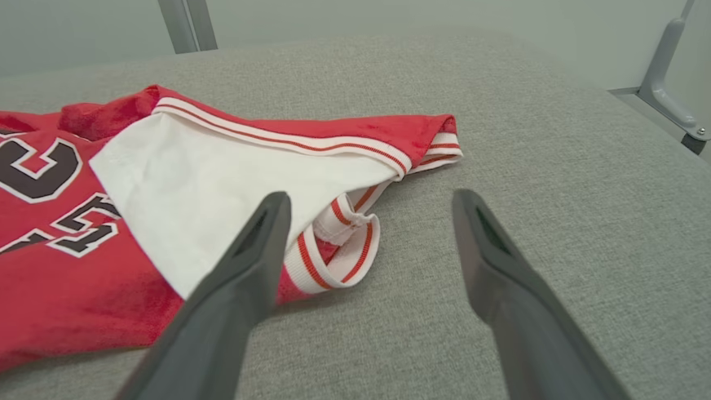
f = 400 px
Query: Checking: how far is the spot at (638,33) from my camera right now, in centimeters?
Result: 85.5
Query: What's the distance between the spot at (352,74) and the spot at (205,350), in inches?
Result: 12.7
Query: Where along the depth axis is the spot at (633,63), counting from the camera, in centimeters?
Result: 90.8
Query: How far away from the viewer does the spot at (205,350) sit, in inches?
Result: 2.7
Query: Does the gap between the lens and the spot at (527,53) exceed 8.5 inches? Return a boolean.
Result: true
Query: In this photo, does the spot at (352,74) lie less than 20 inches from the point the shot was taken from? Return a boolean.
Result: true
